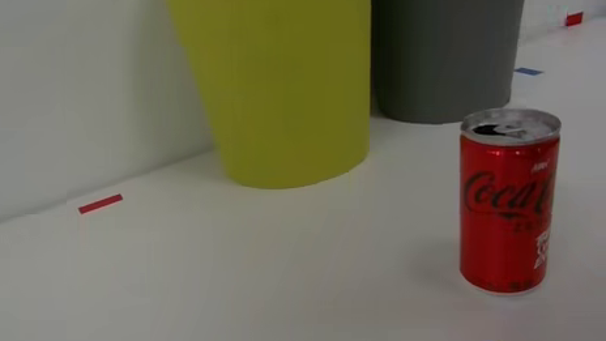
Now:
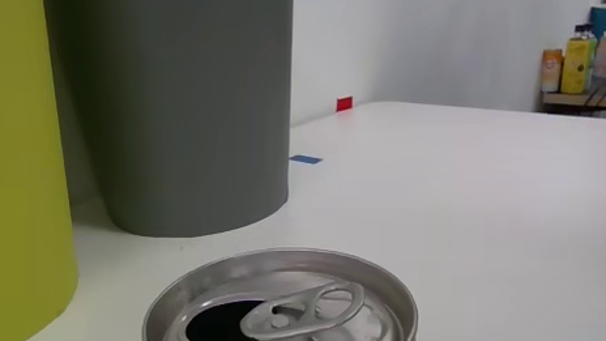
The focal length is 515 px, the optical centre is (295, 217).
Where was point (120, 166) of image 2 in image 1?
[396, 73]
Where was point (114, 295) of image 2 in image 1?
[392, 152]
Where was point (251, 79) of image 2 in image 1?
[494, 12]
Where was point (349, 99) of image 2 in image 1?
[579, 15]
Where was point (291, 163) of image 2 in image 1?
[515, 74]
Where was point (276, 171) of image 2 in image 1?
[503, 80]
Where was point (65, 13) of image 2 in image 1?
out of view
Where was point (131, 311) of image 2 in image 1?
[404, 160]
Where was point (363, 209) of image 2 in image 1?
[570, 111]
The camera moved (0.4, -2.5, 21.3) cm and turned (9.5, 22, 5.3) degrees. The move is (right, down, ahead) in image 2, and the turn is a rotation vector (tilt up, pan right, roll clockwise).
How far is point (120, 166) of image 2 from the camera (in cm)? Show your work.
Match in image 1: (396, 73)
Lens distortion: small
With the camera's turn undone = (396, 73) rotated by (-9.5, -22, -5.3) degrees = (186, 163)
Shift in x = 186 - 120 = 66 px
Pixels from centre = 186 - 295 = -109 px
Depth = (focal length · move right - pixels from centre · move ahead) / shift = (515 · 0.4 - (-109) · 21.3) / 66 = (206 - (-2321.7)) / 66 = 2527.7 / 66 = 38.3 cm
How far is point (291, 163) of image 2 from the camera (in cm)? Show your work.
Match in image 1: (515, 74)
Lens distortion: small
With the camera's turn undone = (515, 74) rotated by (-9.5, -22, -5.3) degrees = (293, 162)
Shift in x = 293 - 291 = 2 px, too small to triangulate
Depth by eye ≈ 54.5 cm
